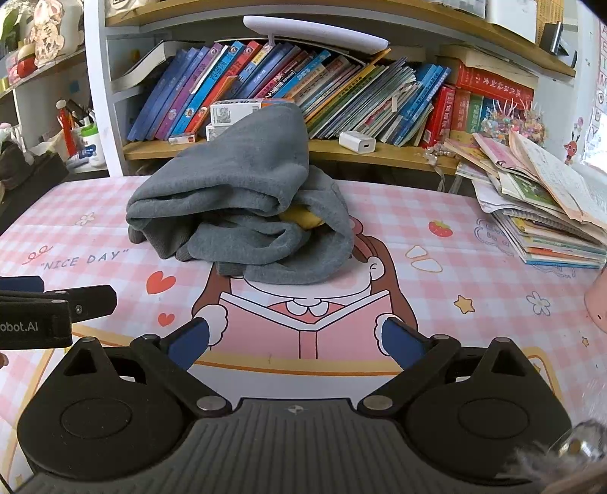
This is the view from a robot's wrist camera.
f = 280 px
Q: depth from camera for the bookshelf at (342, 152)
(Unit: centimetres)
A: Approximately 46.2 cm.
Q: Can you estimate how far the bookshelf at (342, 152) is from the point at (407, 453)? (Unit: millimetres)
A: It comes to 475 mm.
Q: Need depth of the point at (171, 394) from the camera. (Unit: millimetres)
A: Around 59 mm.
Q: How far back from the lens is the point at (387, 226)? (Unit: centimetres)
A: 36.1 cm.
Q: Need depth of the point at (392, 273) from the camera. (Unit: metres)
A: 0.294 m.
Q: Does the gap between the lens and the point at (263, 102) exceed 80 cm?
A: No.
